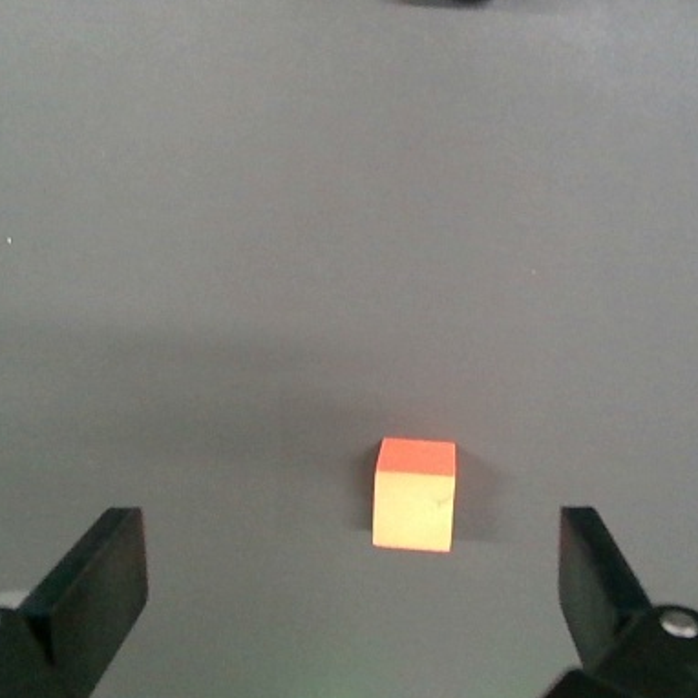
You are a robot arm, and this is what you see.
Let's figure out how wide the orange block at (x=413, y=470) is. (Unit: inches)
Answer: 2.3 in
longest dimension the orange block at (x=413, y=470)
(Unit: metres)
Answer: 0.084 m
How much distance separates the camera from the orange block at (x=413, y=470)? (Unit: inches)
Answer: 21.1 in
